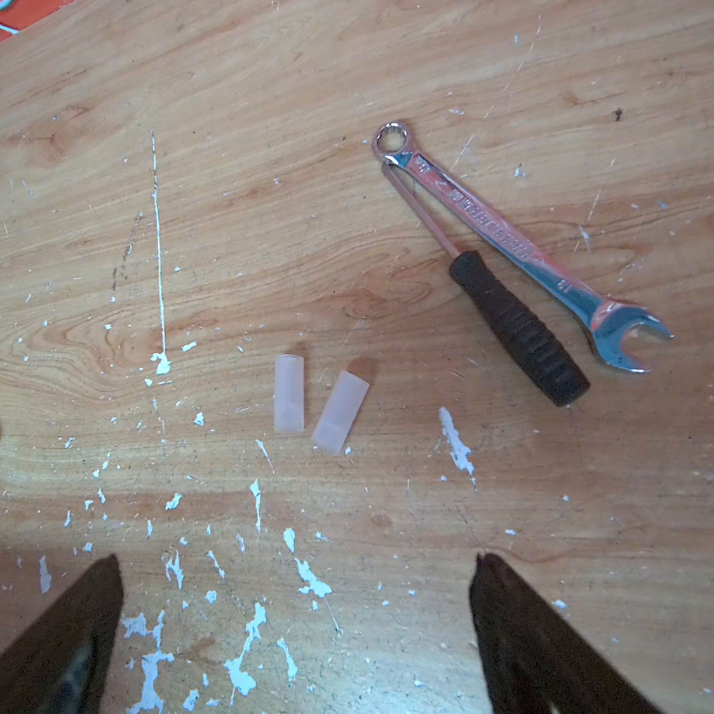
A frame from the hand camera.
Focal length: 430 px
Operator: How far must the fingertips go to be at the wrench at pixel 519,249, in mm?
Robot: Approximately 171 millimetres
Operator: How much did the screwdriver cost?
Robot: The photo can't show what the screwdriver cost.
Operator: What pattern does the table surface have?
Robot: Wood grain
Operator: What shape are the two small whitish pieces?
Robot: Short cylinders
